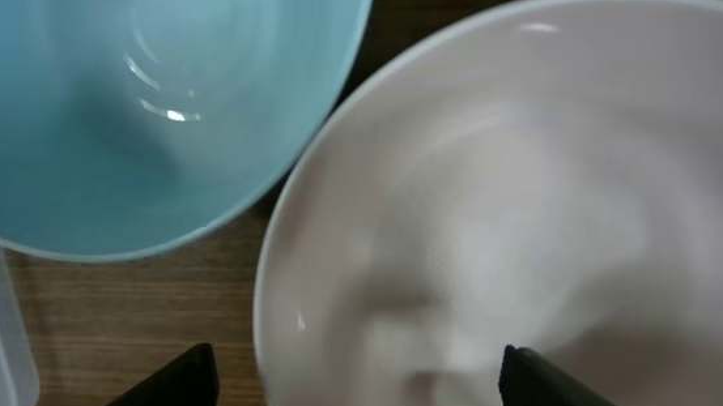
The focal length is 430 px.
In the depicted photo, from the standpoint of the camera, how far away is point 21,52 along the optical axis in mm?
121

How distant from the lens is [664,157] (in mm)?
107

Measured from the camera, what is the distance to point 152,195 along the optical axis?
119 millimetres

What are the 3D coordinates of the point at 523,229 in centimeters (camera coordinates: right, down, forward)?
(4.5, 0.7, 11.7)

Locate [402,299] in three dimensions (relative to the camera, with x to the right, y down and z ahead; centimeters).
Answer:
(1.2, 2.9, 12.5)

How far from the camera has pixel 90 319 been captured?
0.142 meters

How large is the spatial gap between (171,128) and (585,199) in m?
0.120

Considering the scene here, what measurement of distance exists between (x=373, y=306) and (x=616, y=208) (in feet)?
0.240

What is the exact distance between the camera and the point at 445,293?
123 mm

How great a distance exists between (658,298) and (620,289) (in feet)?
0.034

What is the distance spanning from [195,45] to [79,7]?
0.037 m

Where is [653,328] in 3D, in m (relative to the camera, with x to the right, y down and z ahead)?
(0.082, 0.035, 0.115)

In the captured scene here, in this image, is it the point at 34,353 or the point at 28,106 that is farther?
the point at 34,353

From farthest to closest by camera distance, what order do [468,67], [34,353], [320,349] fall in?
1. [34,353]
2. [320,349]
3. [468,67]

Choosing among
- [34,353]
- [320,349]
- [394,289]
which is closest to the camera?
[320,349]

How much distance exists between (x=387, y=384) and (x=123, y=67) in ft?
0.402

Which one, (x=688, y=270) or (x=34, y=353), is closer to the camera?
(x=688, y=270)

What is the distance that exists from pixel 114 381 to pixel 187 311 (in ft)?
0.131

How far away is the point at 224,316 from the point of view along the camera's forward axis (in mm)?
135

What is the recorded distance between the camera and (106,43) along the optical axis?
0.417 ft

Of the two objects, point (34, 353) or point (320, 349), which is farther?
point (34, 353)

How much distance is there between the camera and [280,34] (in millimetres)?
119

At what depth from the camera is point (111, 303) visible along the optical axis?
0.140m
